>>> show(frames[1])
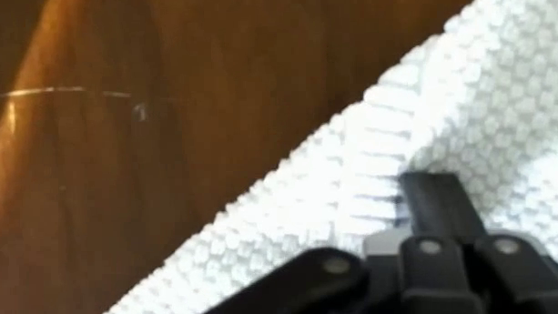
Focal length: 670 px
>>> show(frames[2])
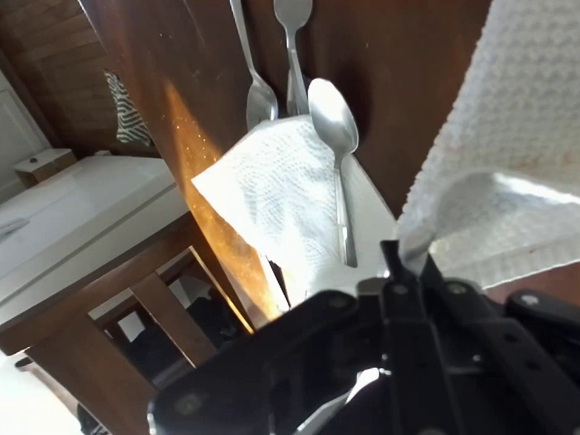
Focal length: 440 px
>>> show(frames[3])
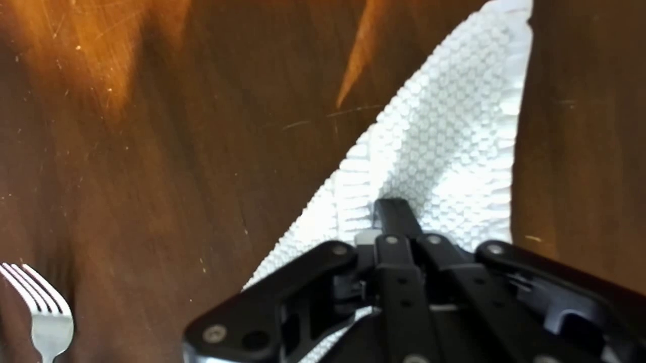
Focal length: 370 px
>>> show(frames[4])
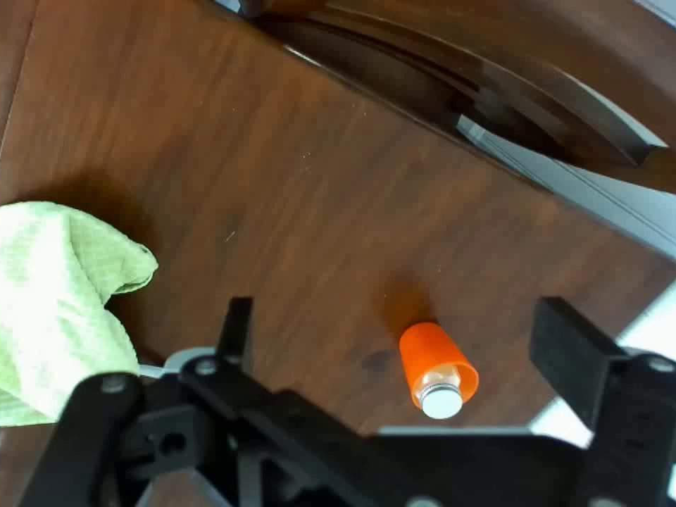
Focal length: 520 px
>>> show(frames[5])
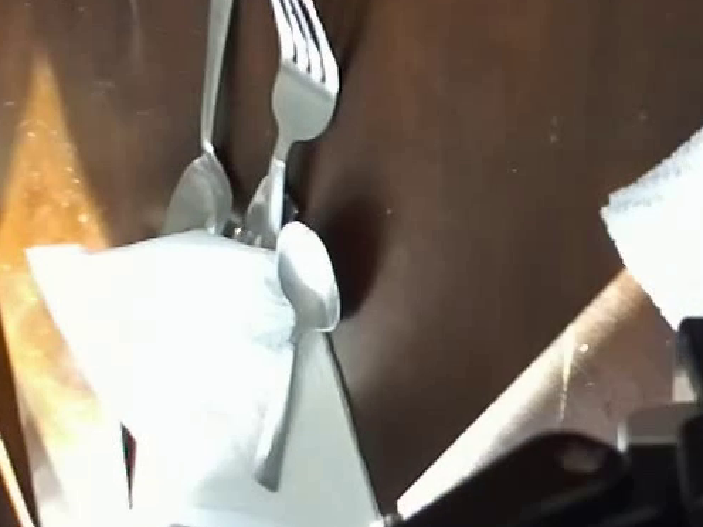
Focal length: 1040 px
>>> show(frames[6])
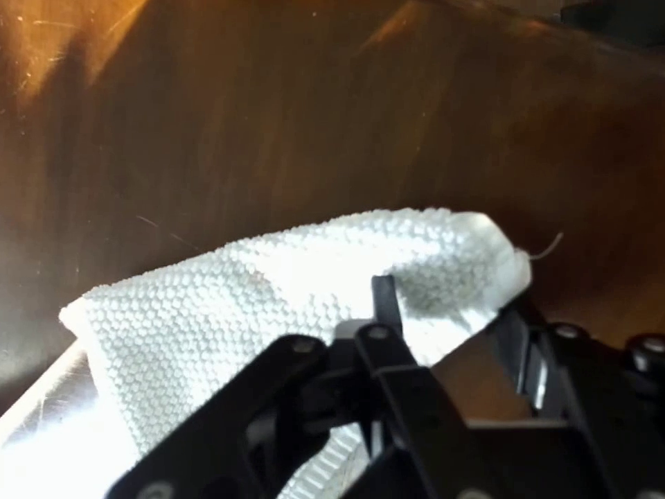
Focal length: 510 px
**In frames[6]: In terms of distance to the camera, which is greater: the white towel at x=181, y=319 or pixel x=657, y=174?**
The white towel at x=181, y=319

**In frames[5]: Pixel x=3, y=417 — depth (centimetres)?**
78.1 centimeters

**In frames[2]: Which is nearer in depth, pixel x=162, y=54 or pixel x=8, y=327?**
Pixel x=162, y=54

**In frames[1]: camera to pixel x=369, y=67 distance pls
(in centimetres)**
17.7 centimeters

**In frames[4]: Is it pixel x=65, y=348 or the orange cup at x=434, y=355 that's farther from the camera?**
The orange cup at x=434, y=355

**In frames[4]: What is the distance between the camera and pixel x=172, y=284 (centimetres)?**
54.5 centimeters

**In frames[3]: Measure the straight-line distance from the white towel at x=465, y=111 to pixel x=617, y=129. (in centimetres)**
6.5 centimeters

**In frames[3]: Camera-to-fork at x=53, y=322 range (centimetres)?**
21.3 centimeters

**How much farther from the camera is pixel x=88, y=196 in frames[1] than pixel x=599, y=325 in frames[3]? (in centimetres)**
9.7 centimeters

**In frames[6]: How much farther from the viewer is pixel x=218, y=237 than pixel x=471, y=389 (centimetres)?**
3.9 centimeters

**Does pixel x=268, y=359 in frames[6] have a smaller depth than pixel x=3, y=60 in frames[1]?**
Yep

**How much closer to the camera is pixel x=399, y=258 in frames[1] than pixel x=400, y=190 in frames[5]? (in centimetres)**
23.5 centimeters

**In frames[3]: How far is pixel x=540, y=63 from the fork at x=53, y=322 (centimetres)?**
28.5 centimeters

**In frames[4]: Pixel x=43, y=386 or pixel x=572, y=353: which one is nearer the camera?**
Pixel x=572, y=353

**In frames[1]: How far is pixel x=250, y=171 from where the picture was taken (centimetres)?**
18.4 centimeters

